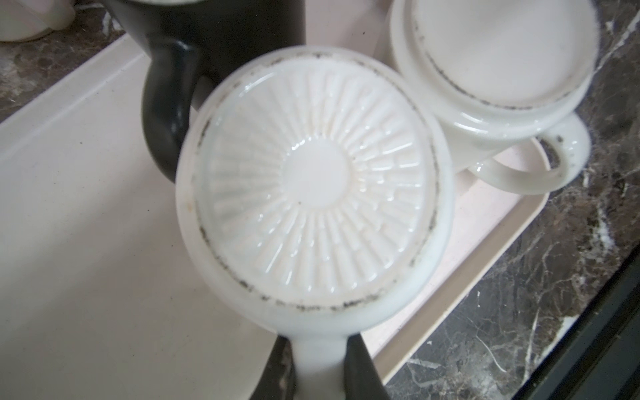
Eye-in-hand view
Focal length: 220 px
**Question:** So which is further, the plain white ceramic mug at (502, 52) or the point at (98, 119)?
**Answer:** The point at (98, 119)

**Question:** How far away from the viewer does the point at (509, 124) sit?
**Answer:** Approx. 3.2 in

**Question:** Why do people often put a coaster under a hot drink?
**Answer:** A coaster protects the table from heat marks and damp rings.

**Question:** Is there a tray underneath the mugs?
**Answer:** Yes, there is.

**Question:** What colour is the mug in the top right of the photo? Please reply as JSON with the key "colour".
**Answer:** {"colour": "white"}

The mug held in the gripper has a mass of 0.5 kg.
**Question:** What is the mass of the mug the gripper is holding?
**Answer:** The mug in the gripper has a mass of 0.5 kg.

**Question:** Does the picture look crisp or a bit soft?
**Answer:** A bit soft

